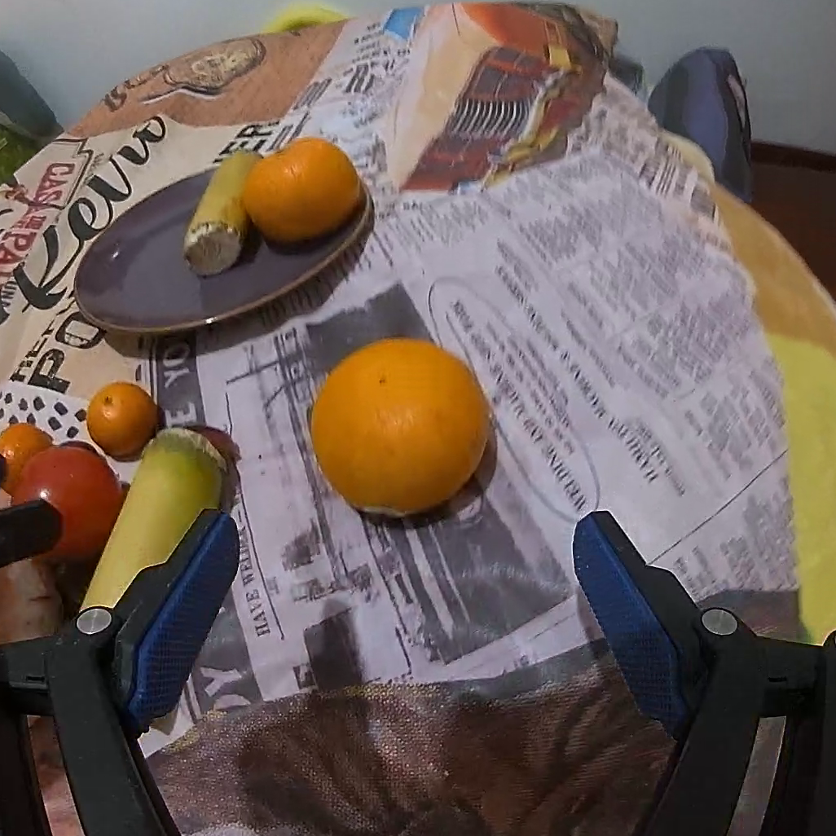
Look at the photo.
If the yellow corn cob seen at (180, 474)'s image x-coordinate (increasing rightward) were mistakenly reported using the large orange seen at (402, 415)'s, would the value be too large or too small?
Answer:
Too large.
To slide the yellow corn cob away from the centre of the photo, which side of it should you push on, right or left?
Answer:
Right.
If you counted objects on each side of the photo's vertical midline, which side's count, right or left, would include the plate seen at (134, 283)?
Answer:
Left.
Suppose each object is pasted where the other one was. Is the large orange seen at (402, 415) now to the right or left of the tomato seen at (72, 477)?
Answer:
Left.
